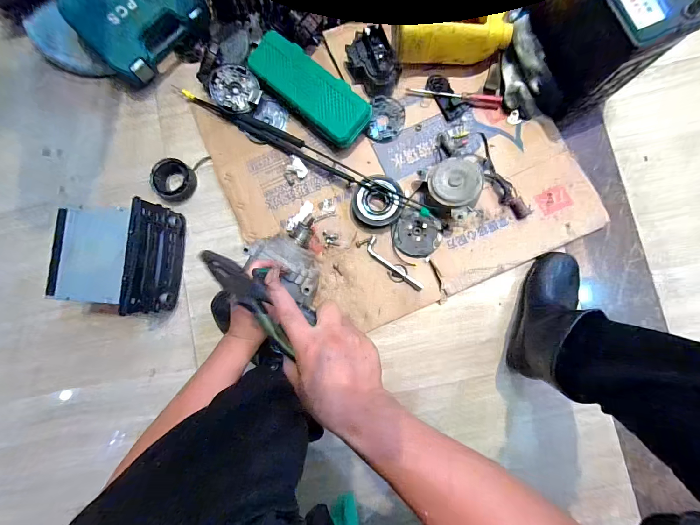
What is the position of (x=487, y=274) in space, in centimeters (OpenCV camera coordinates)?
(27.9, 2.4, 61.3)

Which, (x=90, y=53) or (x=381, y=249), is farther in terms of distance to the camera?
(x=90, y=53)

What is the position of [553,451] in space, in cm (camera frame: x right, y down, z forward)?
(39.6, 36.7, 58.9)

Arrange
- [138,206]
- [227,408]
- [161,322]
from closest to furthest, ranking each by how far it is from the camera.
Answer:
[227,408], [138,206], [161,322]

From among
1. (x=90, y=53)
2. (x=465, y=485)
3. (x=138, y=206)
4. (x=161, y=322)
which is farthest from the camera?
(x=90, y=53)

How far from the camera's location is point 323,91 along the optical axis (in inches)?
24.24

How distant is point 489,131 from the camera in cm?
65.1

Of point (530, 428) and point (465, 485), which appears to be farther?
point (530, 428)

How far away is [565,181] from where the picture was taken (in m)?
0.62

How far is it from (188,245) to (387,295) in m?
0.45

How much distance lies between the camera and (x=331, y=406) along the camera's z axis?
0.884ft

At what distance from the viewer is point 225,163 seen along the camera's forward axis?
67.8 cm

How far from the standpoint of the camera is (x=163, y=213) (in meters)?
0.61

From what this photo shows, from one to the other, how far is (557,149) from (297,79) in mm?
556

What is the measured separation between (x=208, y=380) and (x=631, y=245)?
0.81 m

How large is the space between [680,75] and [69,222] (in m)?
1.29

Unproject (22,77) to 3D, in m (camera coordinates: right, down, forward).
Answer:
(-0.831, -0.469, 0.769)

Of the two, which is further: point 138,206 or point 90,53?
point 90,53

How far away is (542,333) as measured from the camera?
20.51 inches

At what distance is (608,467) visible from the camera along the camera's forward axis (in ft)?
1.95

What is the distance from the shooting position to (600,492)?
0.58 m

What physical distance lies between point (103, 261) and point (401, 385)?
655 mm

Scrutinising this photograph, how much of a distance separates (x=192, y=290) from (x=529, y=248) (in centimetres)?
70.4
